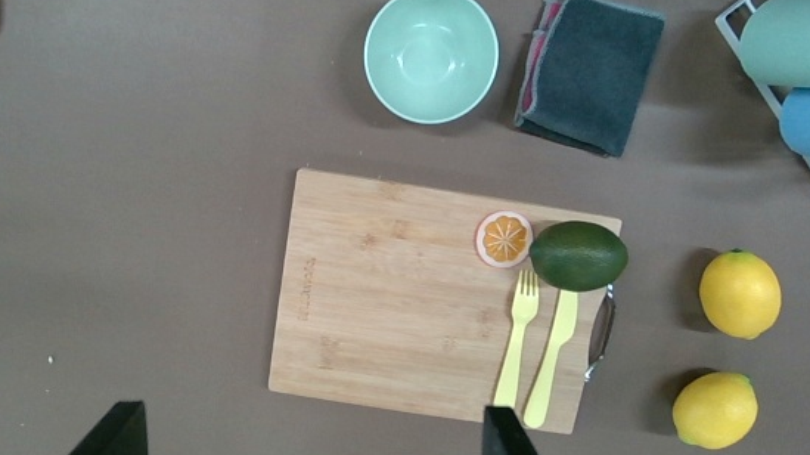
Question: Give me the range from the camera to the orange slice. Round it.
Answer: The orange slice sits 0.57 m from the camera.

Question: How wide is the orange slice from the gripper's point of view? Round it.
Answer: The span of the orange slice from edge to edge is 0.06 m.

